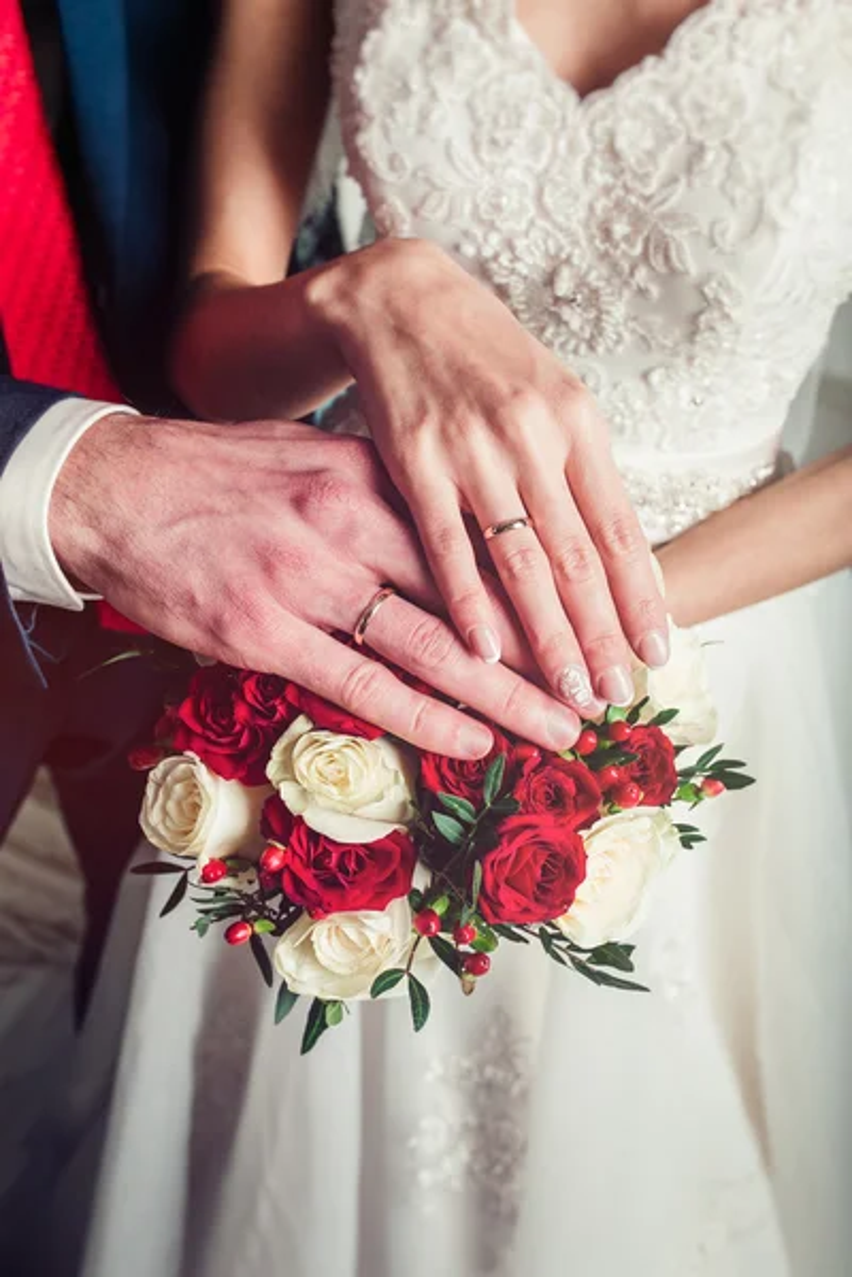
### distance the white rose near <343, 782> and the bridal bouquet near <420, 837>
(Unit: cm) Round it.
Just about 4 cm.

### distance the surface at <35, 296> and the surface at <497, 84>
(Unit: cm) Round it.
Just about 23 cm.

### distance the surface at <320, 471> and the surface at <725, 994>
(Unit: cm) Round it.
Just about 28 cm.

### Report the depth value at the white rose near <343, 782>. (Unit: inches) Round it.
It's roughly 16 in from the lens.

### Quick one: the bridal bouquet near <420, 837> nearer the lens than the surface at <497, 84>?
yes

